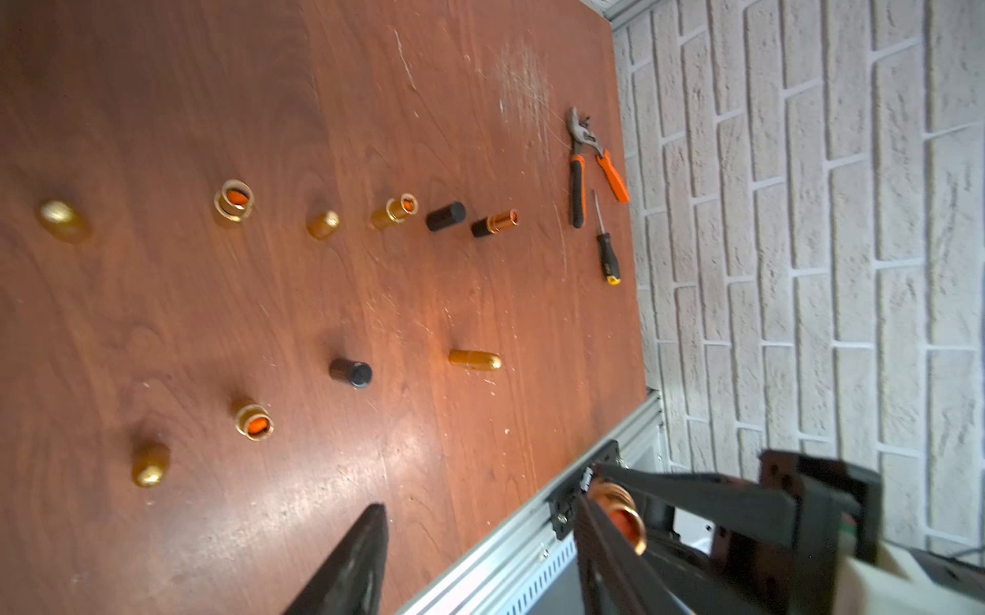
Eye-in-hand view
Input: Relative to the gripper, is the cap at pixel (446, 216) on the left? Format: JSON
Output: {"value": true}
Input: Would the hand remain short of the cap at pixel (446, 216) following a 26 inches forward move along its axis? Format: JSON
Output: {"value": false}
